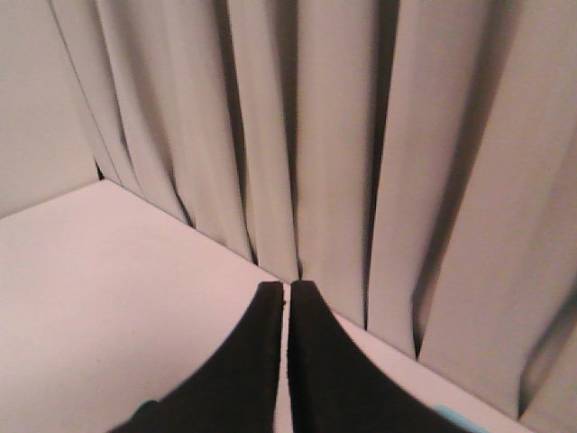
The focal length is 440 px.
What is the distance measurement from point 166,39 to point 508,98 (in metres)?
0.471

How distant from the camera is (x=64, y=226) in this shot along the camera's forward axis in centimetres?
82.9

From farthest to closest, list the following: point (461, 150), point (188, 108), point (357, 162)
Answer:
point (188, 108), point (357, 162), point (461, 150)

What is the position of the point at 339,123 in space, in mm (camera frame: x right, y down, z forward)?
(58, -89, 479)

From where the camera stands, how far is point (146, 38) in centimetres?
67.0

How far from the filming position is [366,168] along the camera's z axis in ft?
1.609

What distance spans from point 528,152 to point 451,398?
0.325 metres

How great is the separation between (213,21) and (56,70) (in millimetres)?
423

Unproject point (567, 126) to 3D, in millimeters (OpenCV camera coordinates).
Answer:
(206, -58, 328)

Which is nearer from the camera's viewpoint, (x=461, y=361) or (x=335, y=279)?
(x=461, y=361)

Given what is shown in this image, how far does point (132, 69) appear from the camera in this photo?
0.706 metres

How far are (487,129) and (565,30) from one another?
0.095 m

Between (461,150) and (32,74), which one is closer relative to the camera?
(461,150)

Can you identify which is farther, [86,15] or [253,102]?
[86,15]

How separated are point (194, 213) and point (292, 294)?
719mm

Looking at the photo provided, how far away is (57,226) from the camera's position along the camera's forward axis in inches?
32.61

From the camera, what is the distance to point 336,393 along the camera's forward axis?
6.5 centimetres

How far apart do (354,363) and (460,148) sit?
0.392 meters

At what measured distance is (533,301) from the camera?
42.0 centimetres

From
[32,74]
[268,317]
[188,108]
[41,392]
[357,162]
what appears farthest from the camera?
[32,74]

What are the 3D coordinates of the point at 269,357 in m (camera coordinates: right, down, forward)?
(-0.003, 0.026, 0.078)

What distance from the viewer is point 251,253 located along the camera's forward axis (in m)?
0.740

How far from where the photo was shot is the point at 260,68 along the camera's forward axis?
51.6cm
